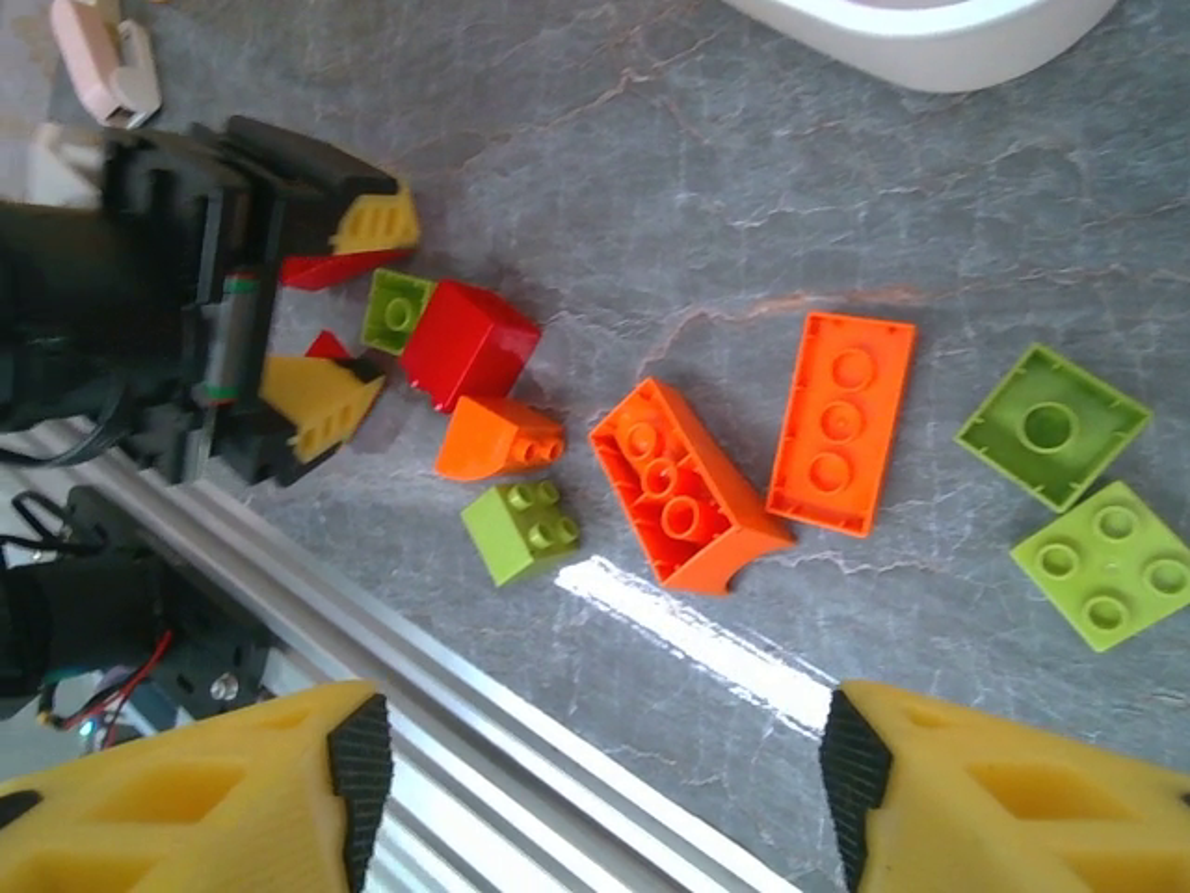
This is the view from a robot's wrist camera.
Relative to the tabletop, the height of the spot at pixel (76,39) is 0.037 metres.
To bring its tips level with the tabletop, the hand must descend 0.157 metres.
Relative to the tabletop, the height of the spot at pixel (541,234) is 0.000 metres.
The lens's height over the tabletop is 0.238 metres.
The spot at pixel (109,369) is 0.137 metres above the tabletop.
